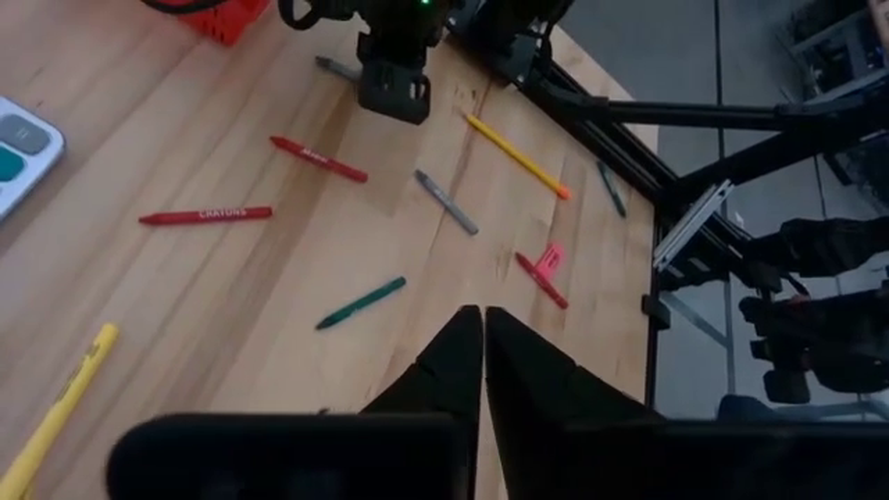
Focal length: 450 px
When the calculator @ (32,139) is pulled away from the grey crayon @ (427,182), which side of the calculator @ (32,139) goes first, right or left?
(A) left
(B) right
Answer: (A)
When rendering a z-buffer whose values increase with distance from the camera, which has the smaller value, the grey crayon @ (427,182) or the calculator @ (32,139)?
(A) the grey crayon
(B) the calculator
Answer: (B)
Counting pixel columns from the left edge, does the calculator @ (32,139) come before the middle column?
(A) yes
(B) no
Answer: (A)
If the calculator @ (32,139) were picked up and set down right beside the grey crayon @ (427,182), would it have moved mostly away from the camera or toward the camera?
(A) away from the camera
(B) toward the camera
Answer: (A)
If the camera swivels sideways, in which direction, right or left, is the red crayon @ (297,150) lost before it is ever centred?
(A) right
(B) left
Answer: (A)
